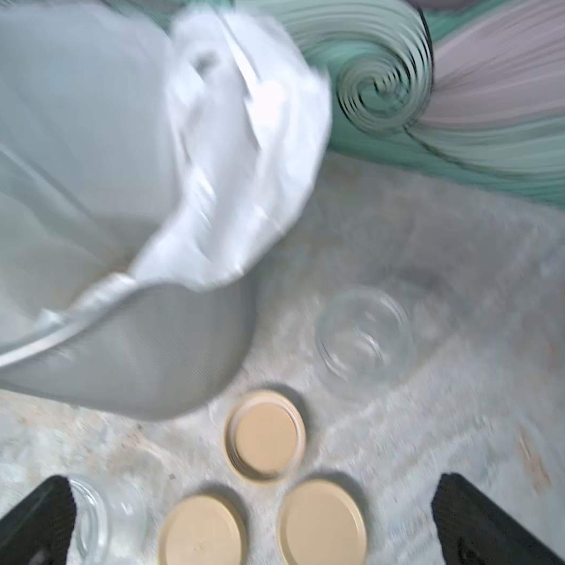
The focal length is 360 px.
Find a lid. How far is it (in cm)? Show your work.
Position in the image: (322, 533)
Edge pixels: (277, 535), (366, 535)
Span in pixels = 366 - 277 = 89 px
Real span ~ 8.1 cm
Distance = focal length * real span / span in pixels = 360 * 8.1 / 89 = 32.8 cm
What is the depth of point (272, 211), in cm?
16.6
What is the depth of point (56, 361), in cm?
17.8
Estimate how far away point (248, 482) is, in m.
0.355
